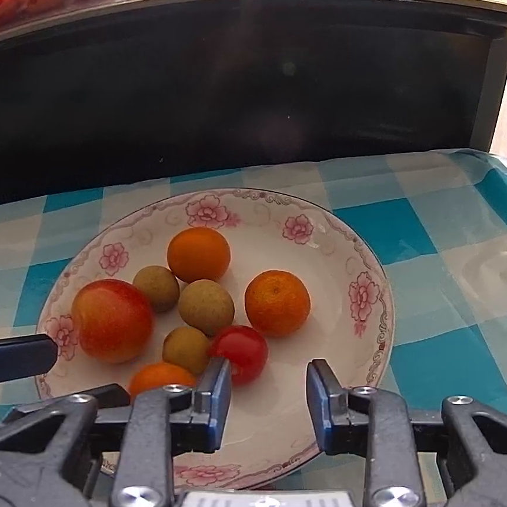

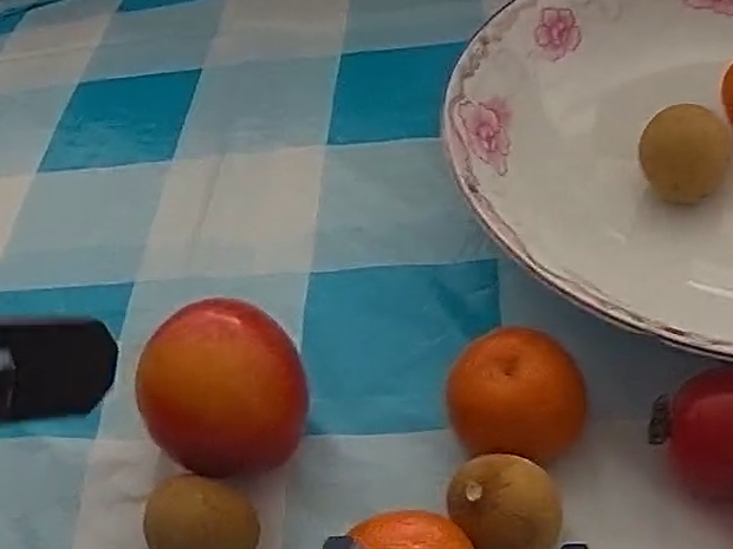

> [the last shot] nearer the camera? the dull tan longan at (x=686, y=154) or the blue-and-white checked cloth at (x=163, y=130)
The dull tan longan, it seems.
